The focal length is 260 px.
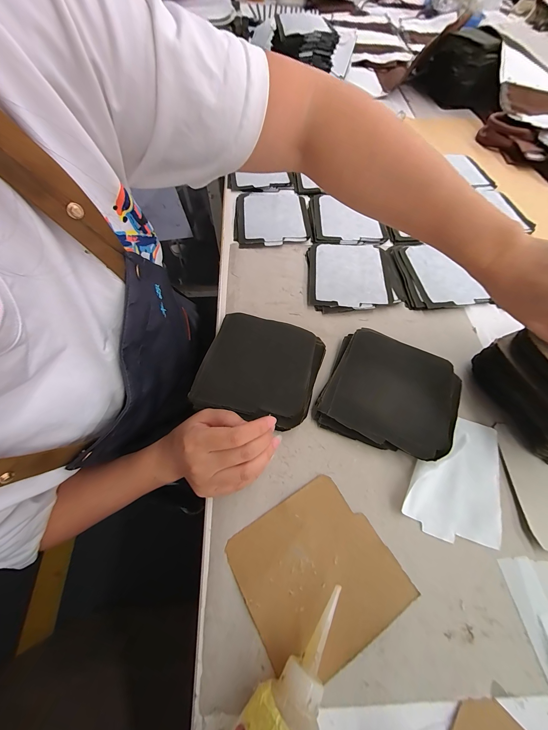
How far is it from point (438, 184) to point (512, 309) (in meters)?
0.144

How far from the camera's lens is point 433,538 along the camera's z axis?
25.8cm

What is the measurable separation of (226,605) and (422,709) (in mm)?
172

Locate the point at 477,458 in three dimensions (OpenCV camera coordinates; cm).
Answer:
(22.7, 10.4, 28.9)

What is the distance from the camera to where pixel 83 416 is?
0.253m

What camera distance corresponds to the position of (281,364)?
0.336 metres

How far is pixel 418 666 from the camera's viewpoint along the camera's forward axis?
21.6 centimetres

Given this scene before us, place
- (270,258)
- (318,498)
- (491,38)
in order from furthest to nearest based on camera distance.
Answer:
(491,38), (270,258), (318,498)

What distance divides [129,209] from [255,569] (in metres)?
0.355

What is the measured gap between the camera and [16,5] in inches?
5.41

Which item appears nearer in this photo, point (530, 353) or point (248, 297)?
point (530, 353)

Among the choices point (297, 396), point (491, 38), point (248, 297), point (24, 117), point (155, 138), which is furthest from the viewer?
point (491, 38)

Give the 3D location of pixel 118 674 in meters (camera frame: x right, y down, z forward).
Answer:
(-0.272, 0.543, 0.454)

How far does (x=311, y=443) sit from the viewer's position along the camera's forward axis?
302 mm

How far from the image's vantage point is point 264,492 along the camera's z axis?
0.275m

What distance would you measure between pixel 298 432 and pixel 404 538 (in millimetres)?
146

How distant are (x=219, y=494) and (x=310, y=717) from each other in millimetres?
159

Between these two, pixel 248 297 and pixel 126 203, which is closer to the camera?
pixel 126 203

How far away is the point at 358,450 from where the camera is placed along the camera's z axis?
0.981 feet

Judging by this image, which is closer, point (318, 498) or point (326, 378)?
point (318, 498)

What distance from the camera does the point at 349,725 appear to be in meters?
0.199

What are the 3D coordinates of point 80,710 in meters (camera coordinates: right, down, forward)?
(-0.295, 0.528, 0.396)

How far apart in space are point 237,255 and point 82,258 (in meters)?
0.260
